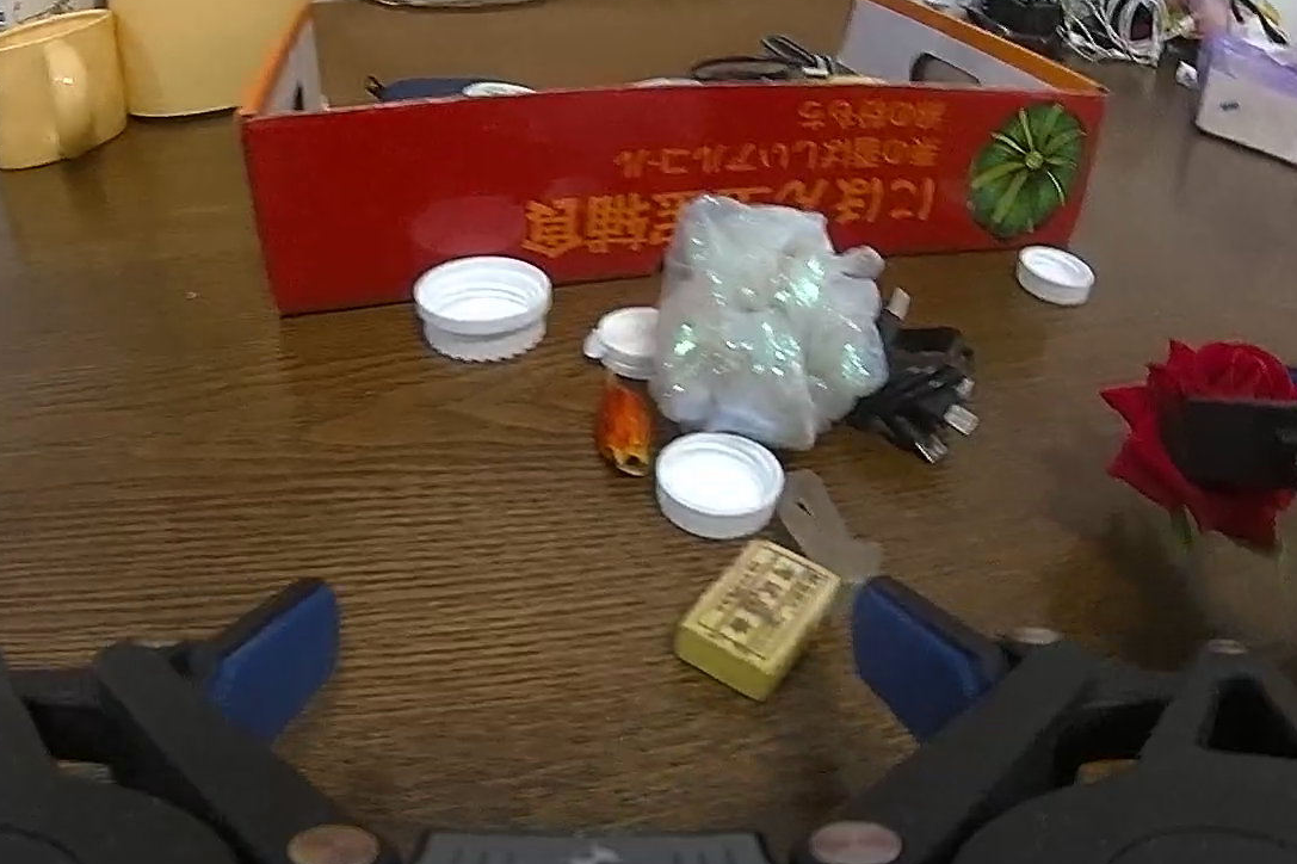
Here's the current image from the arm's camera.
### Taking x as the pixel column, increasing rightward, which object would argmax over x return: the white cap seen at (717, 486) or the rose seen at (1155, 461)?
The rose

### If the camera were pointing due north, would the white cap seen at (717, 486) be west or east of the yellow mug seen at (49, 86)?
East

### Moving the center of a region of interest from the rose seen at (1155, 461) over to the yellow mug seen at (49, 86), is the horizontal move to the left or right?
Left

